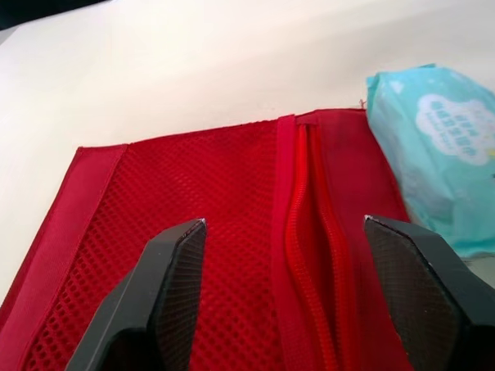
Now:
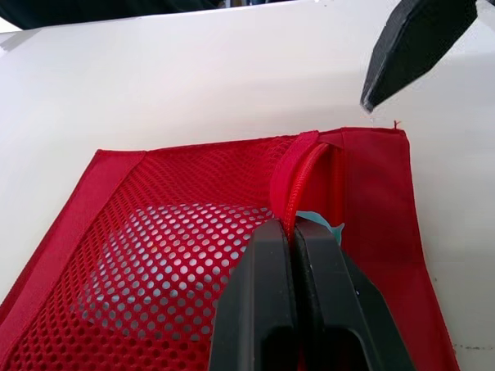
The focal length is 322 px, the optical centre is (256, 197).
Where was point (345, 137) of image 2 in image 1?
moved
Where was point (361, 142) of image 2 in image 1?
moved
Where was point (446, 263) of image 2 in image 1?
hidden
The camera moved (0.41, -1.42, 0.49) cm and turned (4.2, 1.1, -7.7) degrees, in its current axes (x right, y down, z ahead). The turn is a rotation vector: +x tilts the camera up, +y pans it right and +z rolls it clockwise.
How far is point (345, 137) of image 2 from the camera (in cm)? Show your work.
Same point in image 1: it moved, so can't triangulate
Depth: about 16.5 cm
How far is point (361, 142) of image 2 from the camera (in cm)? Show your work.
Same point in image 1: it moved, so can't triangulate
Depth: about 16.5 cm
